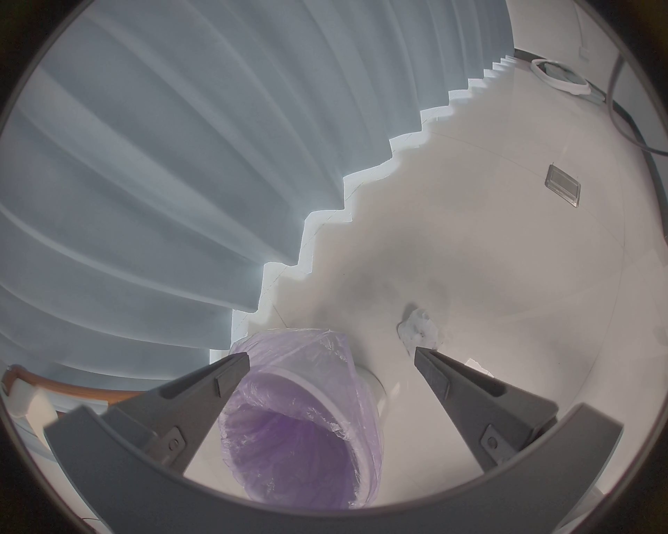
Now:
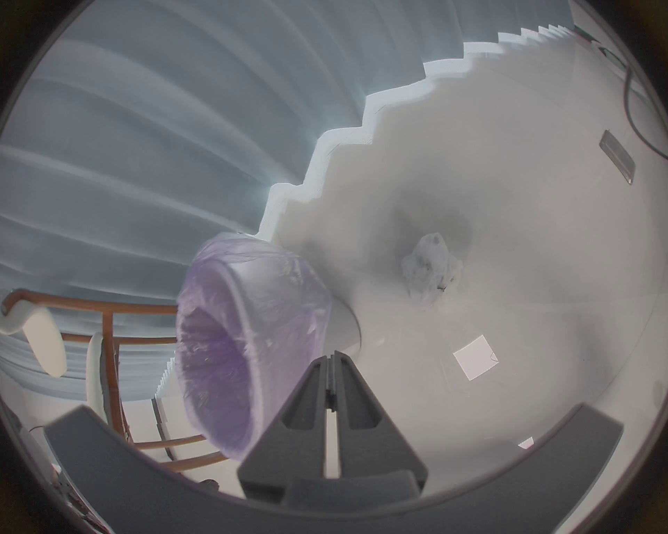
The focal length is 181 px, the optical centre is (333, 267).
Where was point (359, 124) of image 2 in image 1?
[342, 207]
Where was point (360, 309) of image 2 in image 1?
[369, 372]
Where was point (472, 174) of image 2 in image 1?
[442, 245]
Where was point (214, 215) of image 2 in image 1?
[217, 300]
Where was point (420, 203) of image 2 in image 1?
[404, 276]
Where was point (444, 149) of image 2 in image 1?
[416, 225]
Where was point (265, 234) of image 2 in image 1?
[264, 311]
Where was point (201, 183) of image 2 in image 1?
[203, 270]
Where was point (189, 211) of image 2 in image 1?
[191, 298]
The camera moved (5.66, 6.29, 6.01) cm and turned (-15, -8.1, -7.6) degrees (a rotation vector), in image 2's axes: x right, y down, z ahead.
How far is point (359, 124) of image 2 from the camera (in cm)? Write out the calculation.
Same point in image 1: (342, 207)
Lens distortion: too large to triangulate
Depth ~ 37.4 cm
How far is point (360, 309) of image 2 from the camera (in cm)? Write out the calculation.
Same point in image 1: (369, 372)
Lens distortion: too large to triangulate
Depth ~ 33.5 cm
